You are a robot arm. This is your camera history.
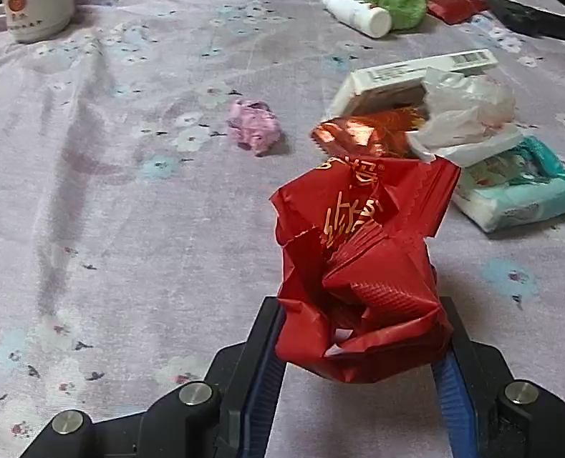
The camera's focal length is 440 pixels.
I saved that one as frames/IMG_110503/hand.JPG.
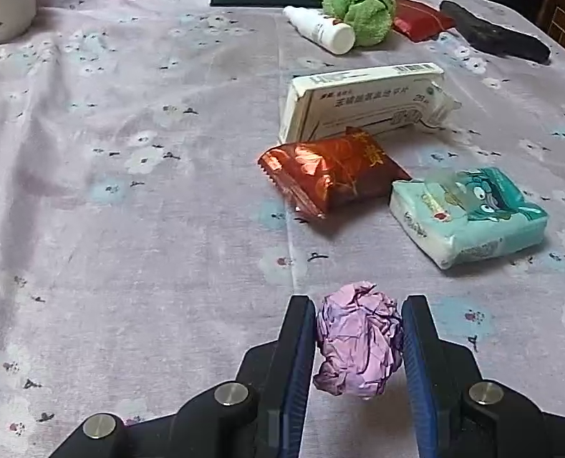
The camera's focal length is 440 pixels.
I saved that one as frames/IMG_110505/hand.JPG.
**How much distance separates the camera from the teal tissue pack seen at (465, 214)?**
The distance between the camera and the teal tissue pack seen at (465, 214) comes out to 20.0 cm.

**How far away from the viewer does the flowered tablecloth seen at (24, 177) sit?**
The distance between the lens and the flowered tablecloth seen at (24, 177) is 21.4 cm.

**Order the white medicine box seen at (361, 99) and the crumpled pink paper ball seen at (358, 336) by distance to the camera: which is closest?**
Between the crumpled pink paper ball seen at (358, 336) and the white medicine box seen at (361, 99), the nearer to the camera turns out to be the crumpled pink paper ball.

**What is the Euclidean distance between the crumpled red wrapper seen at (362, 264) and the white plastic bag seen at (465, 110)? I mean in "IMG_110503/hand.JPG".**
The straight-line distance between the crumpled red wrapper seen at (362, 264) and the white plastic bag seen at (465, 110) is 11.2 cm.

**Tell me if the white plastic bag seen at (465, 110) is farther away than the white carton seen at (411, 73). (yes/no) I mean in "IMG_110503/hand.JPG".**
No.

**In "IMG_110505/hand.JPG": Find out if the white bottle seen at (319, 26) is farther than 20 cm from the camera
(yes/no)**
Yes.

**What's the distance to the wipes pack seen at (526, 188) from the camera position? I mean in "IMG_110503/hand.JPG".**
The camera is separated from the wipes pack seen at (526, 188) by 18.8 cm.

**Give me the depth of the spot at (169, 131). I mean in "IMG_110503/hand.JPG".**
The scene depth at the spot at (169, 131) is 25.8 cm.

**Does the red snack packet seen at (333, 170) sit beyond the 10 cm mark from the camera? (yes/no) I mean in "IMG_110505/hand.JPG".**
Yes.

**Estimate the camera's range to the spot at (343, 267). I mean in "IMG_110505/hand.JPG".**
Measured from the camera, the spot at (343, 267) is 19.8 cm away.

